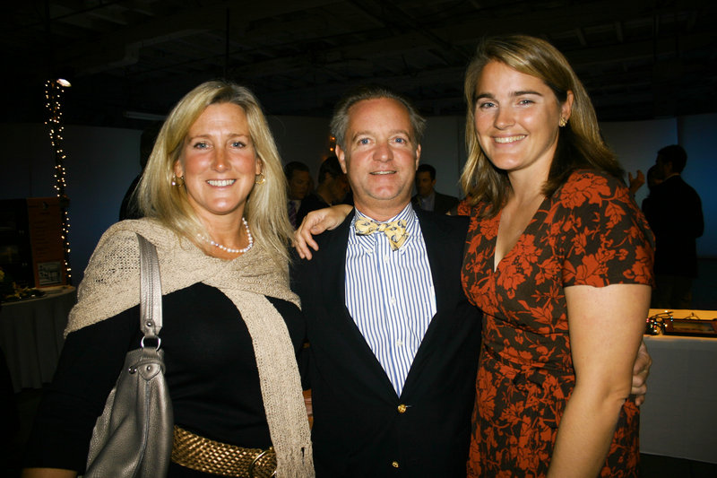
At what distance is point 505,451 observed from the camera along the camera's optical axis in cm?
166

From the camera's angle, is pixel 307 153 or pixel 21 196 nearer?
pixel 21 196

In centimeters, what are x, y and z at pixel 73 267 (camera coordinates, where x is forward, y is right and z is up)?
(884, -525, -53)

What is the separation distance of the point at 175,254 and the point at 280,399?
617 millimetres

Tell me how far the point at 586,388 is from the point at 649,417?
270 centimetres

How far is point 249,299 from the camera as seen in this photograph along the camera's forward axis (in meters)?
1.69

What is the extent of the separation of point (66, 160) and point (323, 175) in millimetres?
5683

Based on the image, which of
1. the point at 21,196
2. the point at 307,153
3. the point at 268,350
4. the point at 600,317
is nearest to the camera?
the point at 600,317

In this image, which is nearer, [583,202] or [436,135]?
[583,202]

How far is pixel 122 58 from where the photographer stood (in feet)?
26.4

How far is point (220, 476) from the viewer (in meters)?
1.56

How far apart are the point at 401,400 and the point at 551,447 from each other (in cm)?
50

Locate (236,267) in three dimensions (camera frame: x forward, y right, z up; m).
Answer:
(1.74, -0.44, -0.10)

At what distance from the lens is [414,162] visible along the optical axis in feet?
6.74

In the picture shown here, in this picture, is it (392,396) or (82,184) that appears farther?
(82,184)

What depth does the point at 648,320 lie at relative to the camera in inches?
137

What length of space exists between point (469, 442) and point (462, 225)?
2.80ft

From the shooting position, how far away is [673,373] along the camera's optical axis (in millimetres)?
3332

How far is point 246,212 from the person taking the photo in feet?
6.98

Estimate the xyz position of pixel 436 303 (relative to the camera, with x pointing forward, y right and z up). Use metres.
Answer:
(1.82, 0.29, -0.25)

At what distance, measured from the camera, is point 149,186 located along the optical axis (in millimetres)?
1828

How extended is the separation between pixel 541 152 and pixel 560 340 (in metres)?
0.65

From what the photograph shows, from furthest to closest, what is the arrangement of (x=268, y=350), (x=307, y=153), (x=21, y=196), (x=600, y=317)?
(x=307, y=153) > (x=21, y=196) > (x=268, y=350) > (x=600, y=317)
